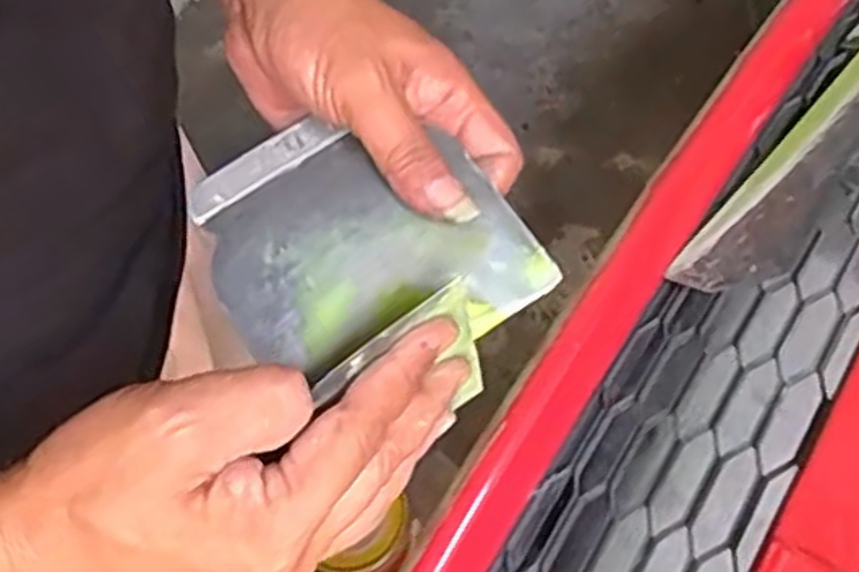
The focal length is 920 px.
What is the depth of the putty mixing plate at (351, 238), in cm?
37.8
